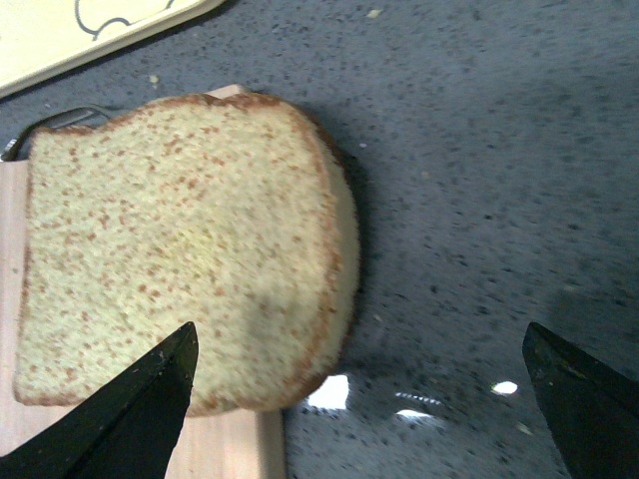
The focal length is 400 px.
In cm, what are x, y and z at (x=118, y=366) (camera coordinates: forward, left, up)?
(13.9, 7.1, -4.3)

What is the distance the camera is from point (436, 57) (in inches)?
5.38

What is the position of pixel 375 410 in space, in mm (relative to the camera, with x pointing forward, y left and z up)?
(130, -18, -55)

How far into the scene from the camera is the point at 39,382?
0.500 feet

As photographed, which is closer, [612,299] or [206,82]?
[612,299]

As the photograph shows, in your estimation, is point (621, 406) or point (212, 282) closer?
point (621, 406)

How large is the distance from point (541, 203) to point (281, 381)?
93 mm

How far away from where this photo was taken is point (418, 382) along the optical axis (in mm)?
126

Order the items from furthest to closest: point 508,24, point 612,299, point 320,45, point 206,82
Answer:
point 206,82 → point 320,45 → point 508,24 → point 612,299

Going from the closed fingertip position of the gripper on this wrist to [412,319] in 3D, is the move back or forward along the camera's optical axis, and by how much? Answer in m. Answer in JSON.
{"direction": "forward", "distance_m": 0.029}

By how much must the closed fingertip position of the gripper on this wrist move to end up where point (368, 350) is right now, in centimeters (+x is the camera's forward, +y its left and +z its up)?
(3.3, -0.9, -1.3)

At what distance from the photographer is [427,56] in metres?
0.138

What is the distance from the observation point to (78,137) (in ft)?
0.529

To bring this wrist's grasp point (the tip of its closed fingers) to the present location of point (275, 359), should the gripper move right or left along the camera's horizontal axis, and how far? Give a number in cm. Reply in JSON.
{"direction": "left", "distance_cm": 2.1}

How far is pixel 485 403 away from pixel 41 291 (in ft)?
0.560

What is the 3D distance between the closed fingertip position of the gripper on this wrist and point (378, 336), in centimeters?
3.5

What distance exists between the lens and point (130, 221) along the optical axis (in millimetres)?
146

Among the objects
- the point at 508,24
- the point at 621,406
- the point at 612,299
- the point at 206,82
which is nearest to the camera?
the point at 621,406

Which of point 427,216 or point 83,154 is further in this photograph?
point 83,154

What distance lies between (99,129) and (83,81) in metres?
0.079

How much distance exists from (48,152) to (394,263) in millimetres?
151

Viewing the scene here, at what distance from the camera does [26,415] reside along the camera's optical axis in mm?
177

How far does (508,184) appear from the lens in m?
0.123

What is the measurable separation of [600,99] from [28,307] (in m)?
0.218

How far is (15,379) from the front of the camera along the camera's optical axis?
157 millimetres

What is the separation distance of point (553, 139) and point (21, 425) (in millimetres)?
242

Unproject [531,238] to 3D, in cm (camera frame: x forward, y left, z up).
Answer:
(11.8, -6.3, 0.2)
